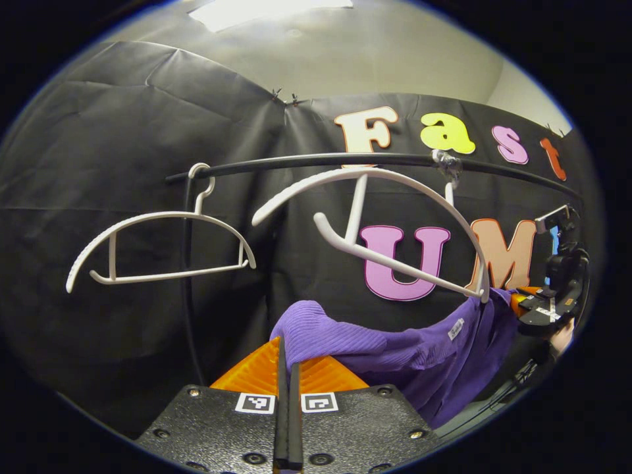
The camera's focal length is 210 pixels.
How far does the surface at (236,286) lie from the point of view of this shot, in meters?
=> Its depth is about 0.660 meters.
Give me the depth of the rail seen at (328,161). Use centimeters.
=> I'd estimate 25.6 centimeters.
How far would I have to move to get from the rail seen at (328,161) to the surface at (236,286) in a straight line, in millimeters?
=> My estimate is 578 millimeters.
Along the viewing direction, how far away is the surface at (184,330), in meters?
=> The camera is 0.415 meters from the surface at (184,330).
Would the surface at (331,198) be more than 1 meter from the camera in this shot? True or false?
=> False
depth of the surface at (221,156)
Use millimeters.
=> That's 571 millimeters.
